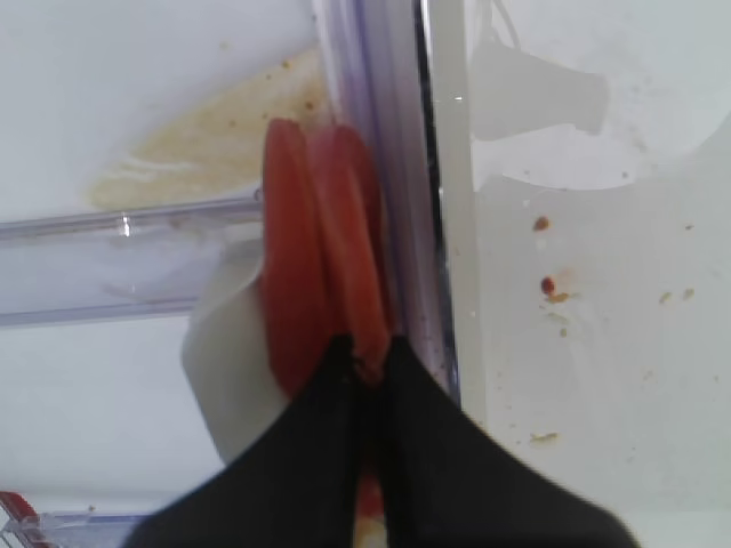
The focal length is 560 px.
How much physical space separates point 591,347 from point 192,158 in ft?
0.409

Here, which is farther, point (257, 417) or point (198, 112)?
point (198, 112)

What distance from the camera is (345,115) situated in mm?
136

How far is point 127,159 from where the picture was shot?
0.482ft

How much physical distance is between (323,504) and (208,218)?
0.108m

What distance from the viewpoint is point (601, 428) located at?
7.19 inches

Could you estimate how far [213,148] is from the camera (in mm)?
144

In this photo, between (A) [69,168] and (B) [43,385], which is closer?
(A) [69,168]

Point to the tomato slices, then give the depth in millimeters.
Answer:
(314, 246), 108 millimeters

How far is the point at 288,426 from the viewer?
3.19 inches

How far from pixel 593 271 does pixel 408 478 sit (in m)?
0.104

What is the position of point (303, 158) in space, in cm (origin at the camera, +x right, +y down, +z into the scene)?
(-1.3, -1.8, 11.0)

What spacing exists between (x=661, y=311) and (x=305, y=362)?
0.343 ft

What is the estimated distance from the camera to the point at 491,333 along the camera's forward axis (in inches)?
6.53

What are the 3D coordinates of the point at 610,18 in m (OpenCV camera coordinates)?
(0.052, -0.048, 0.120)

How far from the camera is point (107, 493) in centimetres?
22.2

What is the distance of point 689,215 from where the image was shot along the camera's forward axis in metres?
0.141

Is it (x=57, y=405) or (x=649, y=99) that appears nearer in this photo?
(x=649, y=99)
